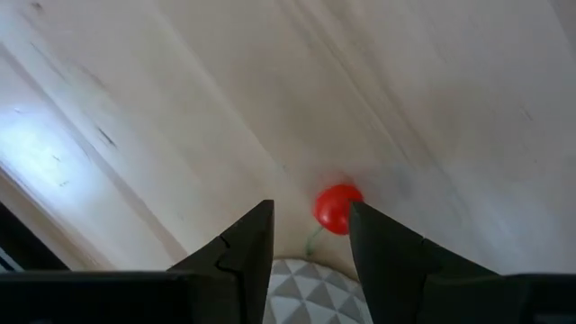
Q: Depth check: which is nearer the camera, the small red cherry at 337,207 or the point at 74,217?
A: the small red cherry at 337,207
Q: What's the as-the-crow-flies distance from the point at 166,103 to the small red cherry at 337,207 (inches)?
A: roughly 4.0 inches
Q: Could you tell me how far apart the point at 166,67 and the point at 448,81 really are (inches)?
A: roughly 5.2 inches
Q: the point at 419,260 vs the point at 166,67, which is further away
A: the point at 166,67
